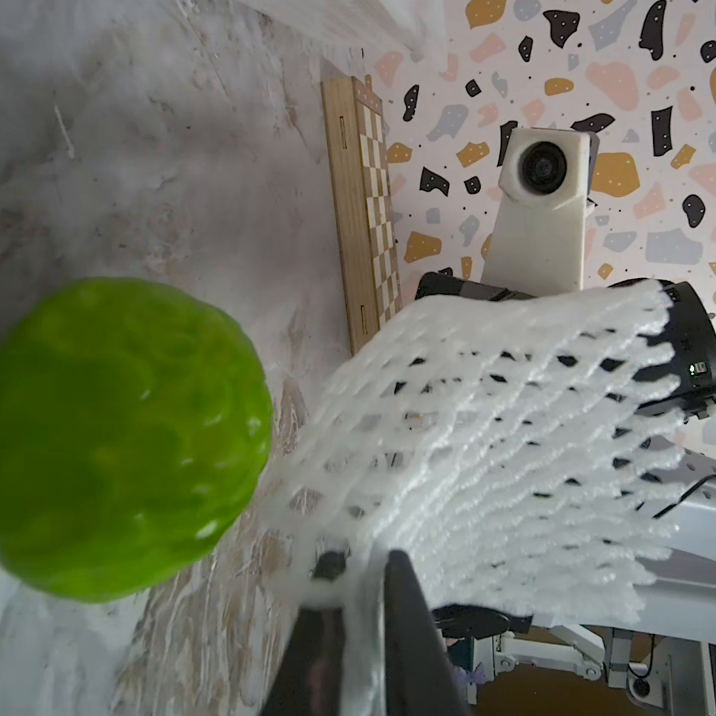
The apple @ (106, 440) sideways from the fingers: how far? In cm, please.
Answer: left 5.5cm
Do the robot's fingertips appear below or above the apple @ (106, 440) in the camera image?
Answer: below
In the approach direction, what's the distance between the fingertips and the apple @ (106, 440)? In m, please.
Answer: around 0.017m
